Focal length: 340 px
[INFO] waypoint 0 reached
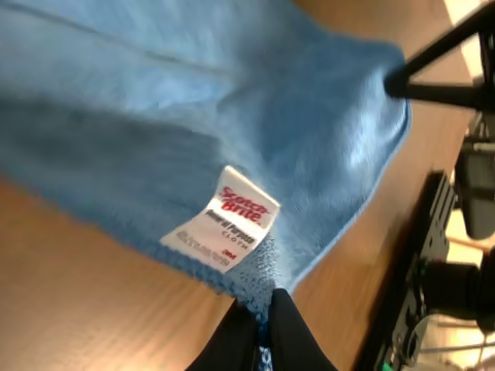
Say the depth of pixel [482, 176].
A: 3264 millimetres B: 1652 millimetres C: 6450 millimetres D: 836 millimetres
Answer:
B
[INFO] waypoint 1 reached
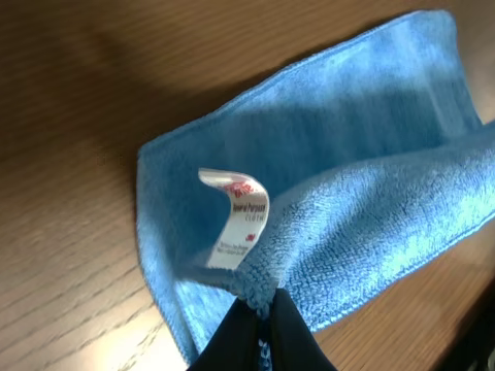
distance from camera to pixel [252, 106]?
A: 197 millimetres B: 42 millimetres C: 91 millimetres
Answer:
A
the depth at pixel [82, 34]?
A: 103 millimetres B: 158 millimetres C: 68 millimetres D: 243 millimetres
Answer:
B
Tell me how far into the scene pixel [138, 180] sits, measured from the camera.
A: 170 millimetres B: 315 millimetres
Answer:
A
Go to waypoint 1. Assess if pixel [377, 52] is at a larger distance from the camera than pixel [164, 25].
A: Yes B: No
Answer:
A
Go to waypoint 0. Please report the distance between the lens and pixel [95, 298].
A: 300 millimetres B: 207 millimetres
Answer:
B
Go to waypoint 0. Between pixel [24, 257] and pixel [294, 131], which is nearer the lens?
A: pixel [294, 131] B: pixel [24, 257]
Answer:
B
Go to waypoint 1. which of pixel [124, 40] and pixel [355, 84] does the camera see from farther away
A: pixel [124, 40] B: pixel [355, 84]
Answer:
B
